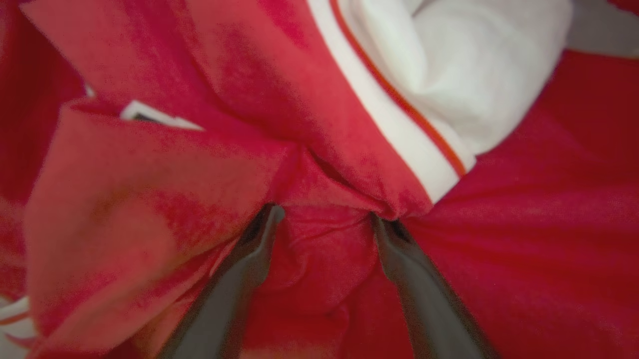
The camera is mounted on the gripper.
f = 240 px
Is the gap between the camera and point <447, 328> smaller than 4 cm? Yes or no?
Answer:
no
